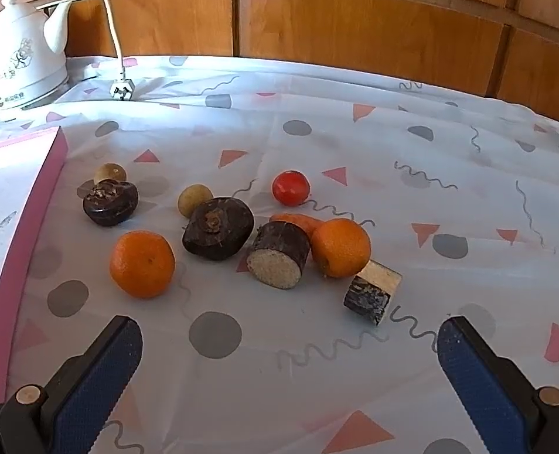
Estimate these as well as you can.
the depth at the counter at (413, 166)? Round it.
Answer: 14 in
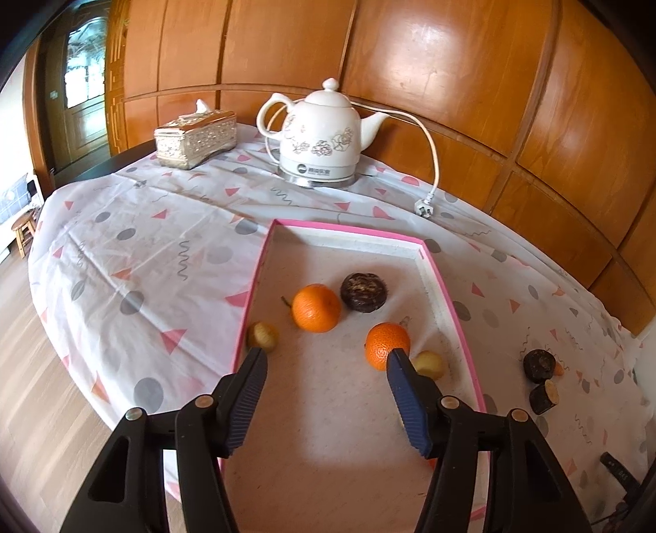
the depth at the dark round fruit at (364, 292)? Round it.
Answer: 9 in
